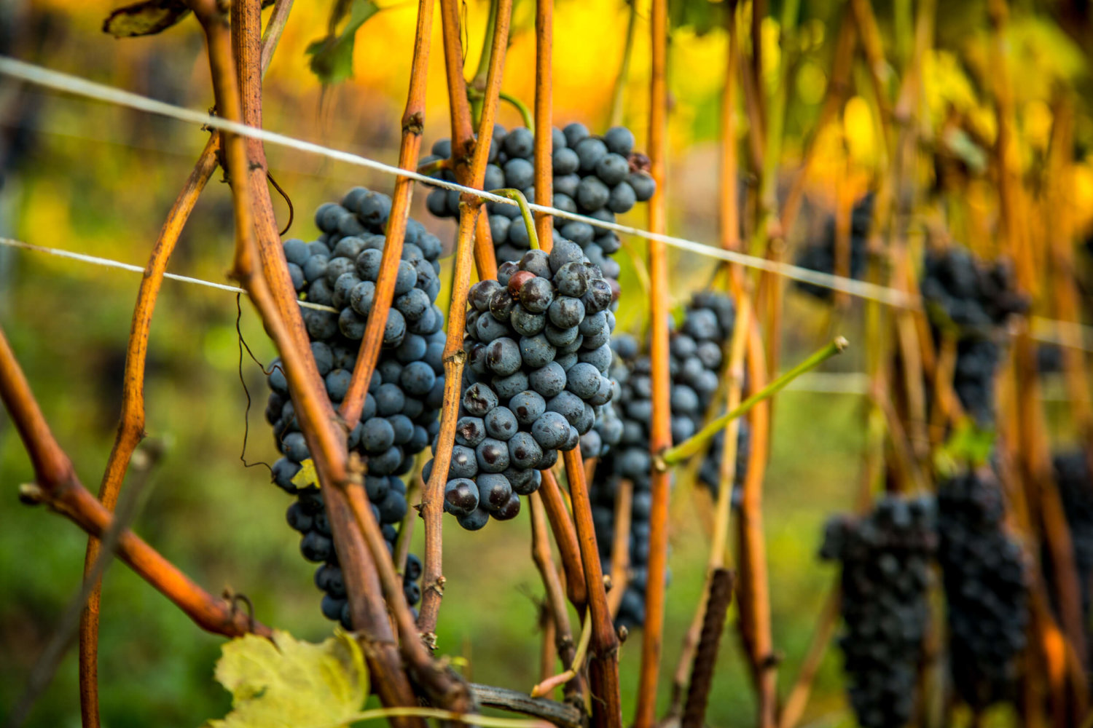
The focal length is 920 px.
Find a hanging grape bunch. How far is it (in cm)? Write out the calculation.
Pixel: (390, 380)
Opposite edges: (347, 625), (374, 194)
Apparent size = sqrt((374 - 347)**2 + (625 - 194)**2) = 432 px
Physical size ~ 17.5 cm
Depth = focal length * physical size / apparent size = 920 * 17.5 / 432 = 37.3 cm
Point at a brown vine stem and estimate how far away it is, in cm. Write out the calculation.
Pixel: (723, 490)
Opposite edges: (675, 713), (723, 215)
Apparent size = sqrt((723 - 675)**2 + (713 - 215)**2) = 500 px
Physical size ~ 27.9 cm
Depth = focal length * physical size / apparent size = 920 * 27.9 / 500 = 51.3 cm
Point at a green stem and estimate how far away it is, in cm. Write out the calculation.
Pixel: (747, 406)
Opposite edges: (657, 465), (845, 341)
Apparent size = sqrt((845 - 657)**2 + (465 - 341)**2) = 225 px
Physical size ~ 10.1 cm
Depth = focal length * physical size / apparent size = 920 * 10.1 / 225 = 41.3 cm
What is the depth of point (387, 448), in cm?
35.8
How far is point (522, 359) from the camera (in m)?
0.332
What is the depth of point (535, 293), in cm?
31.7
